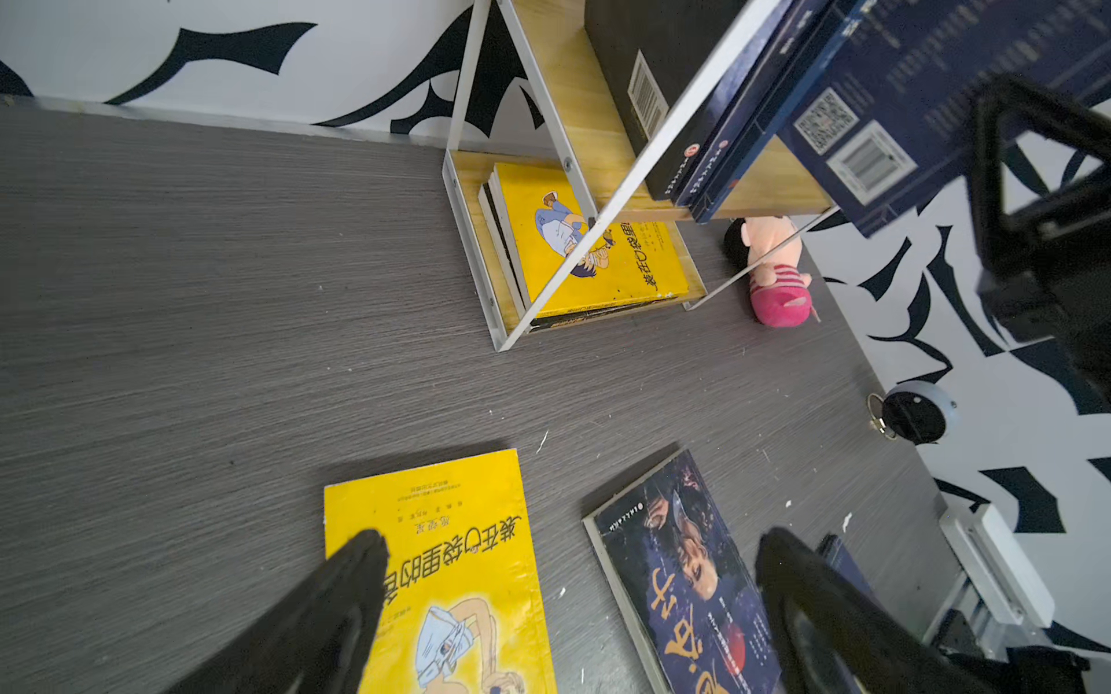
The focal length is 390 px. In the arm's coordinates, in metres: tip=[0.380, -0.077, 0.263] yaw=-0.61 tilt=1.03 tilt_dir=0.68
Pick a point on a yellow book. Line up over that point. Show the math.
Yellow book: at (631, 270)
Going straight down, the gripper lands at: (427, 561)
Gap right in the picture ≈ 0.163 m
Gap up in the picture ≈ 0.258 m
Picture right, in the arm's axes = (cos(yaw), sin(yaw)) = (cos(-0.61), sin(-0.61)) = (0.820, -0.573)
Picture up, in the arm's axes = (-sin(yaw), cos(yaw)) = (0.573, 0.820)
Move = gap right × picture right + gap up × picture up = 0.163 × (0.820, -0.573) + 0.258 × (0.573, 0.820) = (0.281, 0.118) m
New position = tip + move = (0.380, -0.077) + (0.281, 0.118) = (0.661, 0.041) m
Distance to move = √(0.281² + 0.118²) = 0.305 m
Lined up to begin with (within 0.02 m)? 0.305 ≥ 0.02, so no
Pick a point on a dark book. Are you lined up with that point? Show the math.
Dark book: at (654, 39)
Going straight down, the gripper lands at: (427, 561)
Gap right in the picture ≈ 0.044 m
Gap up in the picture ≈ 0.226 m
Picture right, in the arm's axes = (cos(yaw), sin(yaw)) = (cos(-0.61), sin(-0.61)) = (0.820, -0.573)
Picture up, in the arm's axes = (-sin(yaw), cos(yaw)) = (0.573, 0.820)
Move = gap right × picture right + gap up × picture up = 0.044 × (0.820, -0.573) + 0.226 × (0.573, 0.820) = (0.166, 0.160) m
New position = tip + move = (0.380, -0.077) + (0.166, 0.160) = (0.546, 0.083) m
Distance to move = √(0.166² + 0.160²) = 0.231 m
Lined up (within 0.02 m)? 0.231 ≥ 0.02, so no
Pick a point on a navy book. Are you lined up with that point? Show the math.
Navy book: at (877, 131)
Going straight down, the gripper lands at: (427, 561)
Gap right in the picture ≈ 0.182 m
Gap up in the picture ≈ 0.204 m
Picture right, in the arm's axes = (cos(yaw), sin(yaw)) = (cos(-0.61), sin(-0.61)) = (0.820, -0.573)
Picture up, in the arm's axes = (-sin(yaw), cos(yaw)) = (0.573, 0.820)
Move = gap right × picture right + gap up × picture up = 0.182 × (0.820, -0.573) + 0.204 × (0.573, 0.820) = (0.266, 0.063) m
New position = tip + move = (0.380, -0.077) + (0.266, 0.063) = (0.646, -0.014) m
Distance to move = √(0.266² + 0.063²) = 0.273 m
Lined up (within 0.02 m)? 0.273 ≥ 0.02, so no
